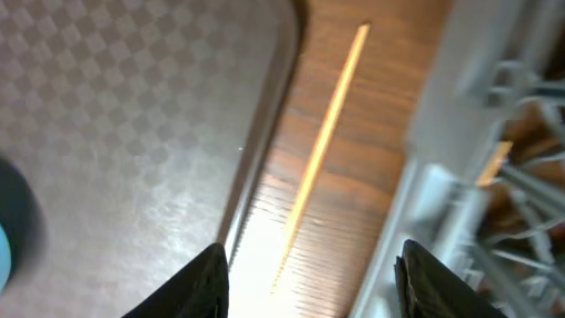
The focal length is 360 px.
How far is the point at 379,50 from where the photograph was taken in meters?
0.226

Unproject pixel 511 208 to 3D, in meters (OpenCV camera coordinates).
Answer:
(0.154, 0.033, 0.233)

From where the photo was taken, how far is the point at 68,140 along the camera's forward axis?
0.267 meters

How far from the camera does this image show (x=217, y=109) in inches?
9.74

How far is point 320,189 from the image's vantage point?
9.98 inches

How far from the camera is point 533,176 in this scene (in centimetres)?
18.7

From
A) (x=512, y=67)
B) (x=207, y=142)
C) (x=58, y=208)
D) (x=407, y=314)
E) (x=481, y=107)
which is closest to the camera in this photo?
(x=407, y=314)

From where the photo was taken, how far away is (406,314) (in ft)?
0.304

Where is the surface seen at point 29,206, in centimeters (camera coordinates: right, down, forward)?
(-18.9, 3.5, 28.4)

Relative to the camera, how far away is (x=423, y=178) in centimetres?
19.5

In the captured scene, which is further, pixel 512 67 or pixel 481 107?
pixel 512 67

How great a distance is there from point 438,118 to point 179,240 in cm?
19.9

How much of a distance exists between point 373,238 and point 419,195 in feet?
0.239

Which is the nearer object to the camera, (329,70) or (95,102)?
(329,70)

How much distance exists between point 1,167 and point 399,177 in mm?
290

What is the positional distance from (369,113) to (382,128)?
0.042 feet

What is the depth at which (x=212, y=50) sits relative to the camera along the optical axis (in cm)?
23.9

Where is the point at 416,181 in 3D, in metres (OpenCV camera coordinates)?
(0.079, 0.013, 0.207)

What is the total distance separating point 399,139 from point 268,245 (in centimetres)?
12.1

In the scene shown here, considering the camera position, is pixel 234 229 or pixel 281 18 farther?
pixel 234 229

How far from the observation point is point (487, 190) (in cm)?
23.3

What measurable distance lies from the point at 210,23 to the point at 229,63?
0.028 metres

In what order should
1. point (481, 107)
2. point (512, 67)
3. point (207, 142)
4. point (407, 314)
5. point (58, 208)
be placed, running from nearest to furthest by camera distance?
point (407, 314)
point (481, 107)
point (512, 67)
point (207, 142)
point (58, 208)
